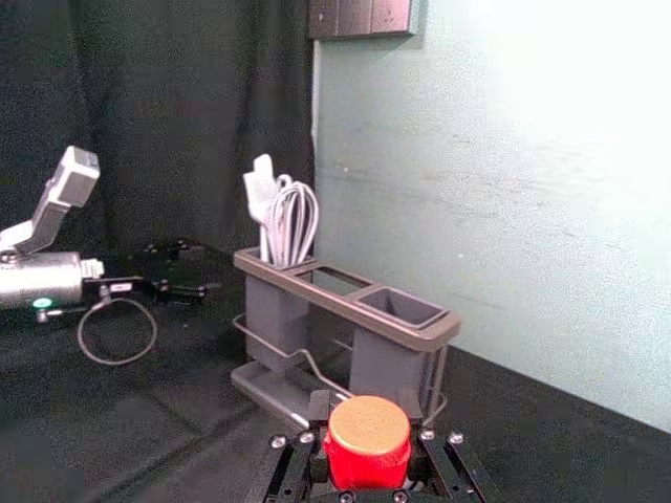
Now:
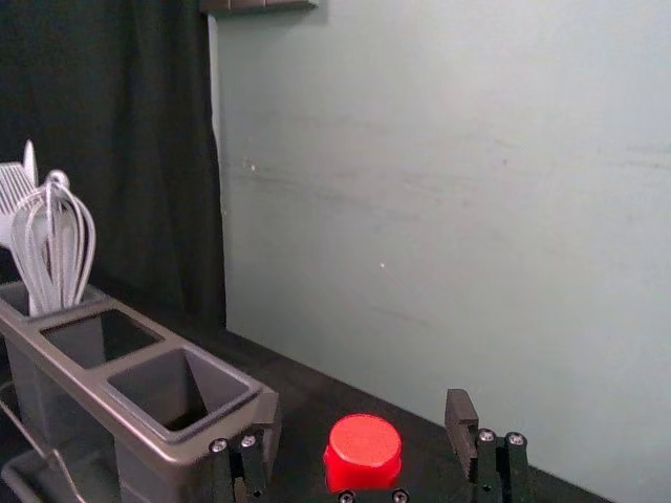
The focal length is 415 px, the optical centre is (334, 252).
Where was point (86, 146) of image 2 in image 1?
[214, 149]
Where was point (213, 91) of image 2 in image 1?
[314, 103]
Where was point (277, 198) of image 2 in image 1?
[366, 196]
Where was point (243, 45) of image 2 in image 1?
[344, 65]
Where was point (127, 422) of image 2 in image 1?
[384, 320]
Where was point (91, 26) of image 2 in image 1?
[227, 52]
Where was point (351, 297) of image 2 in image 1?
[430, 282]
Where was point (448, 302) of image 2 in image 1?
[519, 289]
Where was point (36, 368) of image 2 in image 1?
[279, 301]
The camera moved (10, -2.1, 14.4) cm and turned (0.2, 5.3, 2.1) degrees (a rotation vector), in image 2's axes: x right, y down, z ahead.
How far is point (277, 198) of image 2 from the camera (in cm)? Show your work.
Same point in image 1: (366, 196)
Lens distortion: small
With the camera's turn undone = (366, 196) rotated by (-0.2, -5.3, -2.1) degrees = (326, 197)
Disparity in x = 326 - 277 = 49 px
Pixels from centre = 326 - 334 = -8 px
Depth = (focal length × move right - pixels from centre × move ahead) / disparity = (415 × 10 - (-8) × 14.4) / 49 = (4150 - (-115.2)) / 49 = 4265.2 / 49 = 87.0 cm
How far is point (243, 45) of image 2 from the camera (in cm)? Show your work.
Same point in image 1: (344, 65)
Lens distortion: small
With the camera's turn undone = (344, 65) rotated by (-0.2, -5.3, -2.1) degrees = (299, 67)
Disparity in x = 299 - 243 = 56 px
Pixels from centre = 299 - 334 = -35 px
Depth = (focal length × move right - pixels from centre × move ahead) / disparity = (415 × 10 - (-35) × 14.4) / 56 = (4150 - (-504)) / 56 = 4654 / 56 = 83.1 cm
